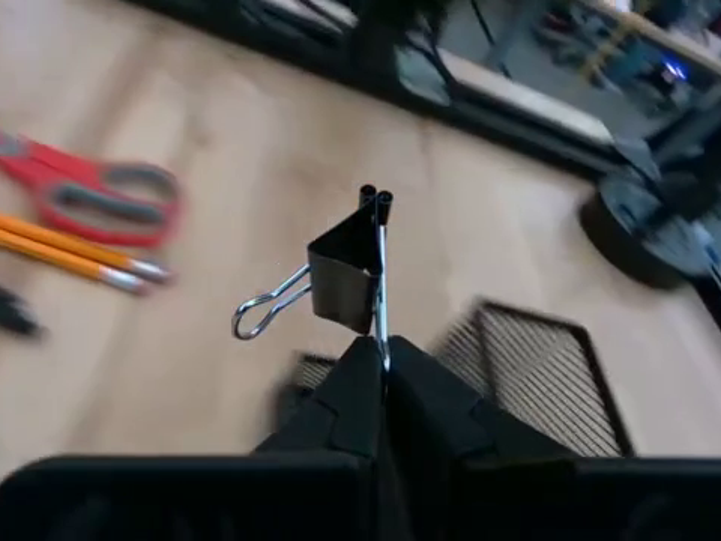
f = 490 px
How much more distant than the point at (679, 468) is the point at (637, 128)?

About 3166 millimetres

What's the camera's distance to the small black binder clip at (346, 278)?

About 109 millimetres

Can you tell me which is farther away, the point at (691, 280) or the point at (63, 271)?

The point at (691, 280)

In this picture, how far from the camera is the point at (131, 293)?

About 233 millimetres

